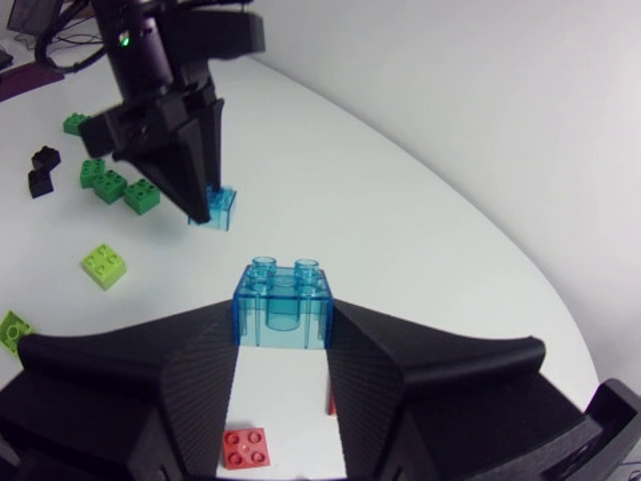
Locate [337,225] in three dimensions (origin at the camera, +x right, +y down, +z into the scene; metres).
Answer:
(0.022, -0.020, 0.397)

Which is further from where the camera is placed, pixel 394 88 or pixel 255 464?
pixel 394 88

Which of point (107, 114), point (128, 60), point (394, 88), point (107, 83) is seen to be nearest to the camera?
point (107, 114)

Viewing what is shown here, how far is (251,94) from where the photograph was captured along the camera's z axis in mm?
586

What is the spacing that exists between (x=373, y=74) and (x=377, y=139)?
158 mm

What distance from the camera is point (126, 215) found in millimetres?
285

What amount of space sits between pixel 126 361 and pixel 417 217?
1.584 feet

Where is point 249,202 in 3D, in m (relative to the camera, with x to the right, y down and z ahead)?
(-0.088, -0.047, 0.366)

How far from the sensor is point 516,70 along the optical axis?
1.398ft

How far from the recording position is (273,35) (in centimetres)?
69.9

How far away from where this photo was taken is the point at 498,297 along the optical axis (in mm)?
426

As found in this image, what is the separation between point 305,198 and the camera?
409 millimetres

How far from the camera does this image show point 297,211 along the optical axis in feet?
1.268

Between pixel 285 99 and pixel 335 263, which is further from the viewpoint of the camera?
pixel 285 99

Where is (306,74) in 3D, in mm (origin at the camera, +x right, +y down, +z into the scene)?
(-28, -433, 711)

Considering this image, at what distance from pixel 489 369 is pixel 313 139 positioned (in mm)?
528

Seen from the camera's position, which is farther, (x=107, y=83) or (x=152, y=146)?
(x=107, y=83)

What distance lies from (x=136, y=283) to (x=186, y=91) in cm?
18.2

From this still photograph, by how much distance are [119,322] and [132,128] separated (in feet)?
0.565

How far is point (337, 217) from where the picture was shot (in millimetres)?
407

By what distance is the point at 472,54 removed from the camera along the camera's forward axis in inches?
18.25

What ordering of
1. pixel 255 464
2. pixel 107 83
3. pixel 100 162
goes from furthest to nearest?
pixel 107 83
pixel 100 162
pixel 255 464

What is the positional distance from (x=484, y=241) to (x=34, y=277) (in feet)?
2.189
